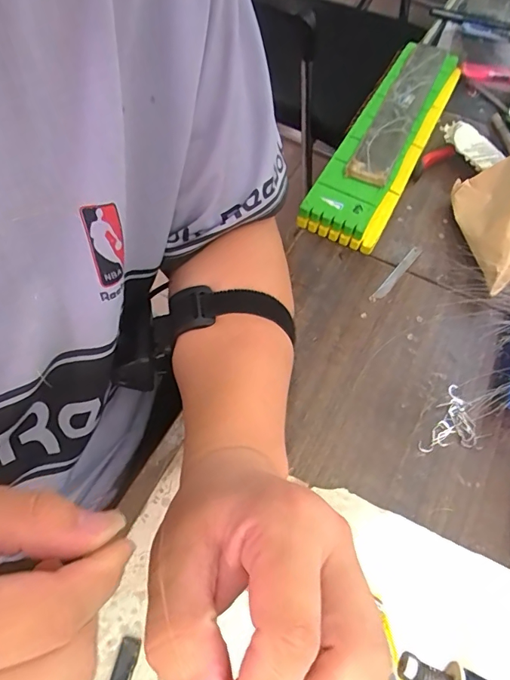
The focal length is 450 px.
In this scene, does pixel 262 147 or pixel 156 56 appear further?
pixel 262 147

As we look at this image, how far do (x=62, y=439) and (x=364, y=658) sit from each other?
245 millimetres

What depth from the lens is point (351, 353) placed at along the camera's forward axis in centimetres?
37.8

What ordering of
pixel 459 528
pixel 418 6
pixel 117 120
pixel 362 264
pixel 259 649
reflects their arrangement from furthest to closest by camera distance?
1. pixel 418 6
2. pixel 362 264
3. pixel 459 528
4. pixel 117 120
5. pixel 259 649

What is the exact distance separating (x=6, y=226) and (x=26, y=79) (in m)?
0.068

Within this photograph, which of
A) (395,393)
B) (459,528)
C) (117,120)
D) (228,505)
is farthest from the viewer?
(395,393)

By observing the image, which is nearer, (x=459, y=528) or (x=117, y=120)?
(x=117, y=120)

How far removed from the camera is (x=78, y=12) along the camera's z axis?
0.647 ft

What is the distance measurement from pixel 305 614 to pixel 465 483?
230 millimetres

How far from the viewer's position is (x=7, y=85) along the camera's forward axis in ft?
0.641

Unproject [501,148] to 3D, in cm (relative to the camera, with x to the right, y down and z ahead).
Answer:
(28.7, -22.3, 52.3)

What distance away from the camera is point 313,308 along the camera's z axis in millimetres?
397

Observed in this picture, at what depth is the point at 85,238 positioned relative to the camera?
0.846ft

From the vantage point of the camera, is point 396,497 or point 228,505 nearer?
point 228,505

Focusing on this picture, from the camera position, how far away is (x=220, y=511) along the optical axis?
0.188 meters

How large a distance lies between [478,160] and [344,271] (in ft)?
0.717

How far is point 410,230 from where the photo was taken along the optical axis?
46.1 centimetres

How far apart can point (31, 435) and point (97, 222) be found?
0.511ft

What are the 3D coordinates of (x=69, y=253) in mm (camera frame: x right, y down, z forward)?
(-107, -50, 258)

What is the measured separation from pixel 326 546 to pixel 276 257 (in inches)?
9.39

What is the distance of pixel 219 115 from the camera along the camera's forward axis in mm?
278

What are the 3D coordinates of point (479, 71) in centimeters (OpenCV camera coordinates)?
(29.7, -35.6, 59.6)

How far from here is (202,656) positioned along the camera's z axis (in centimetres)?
15.0
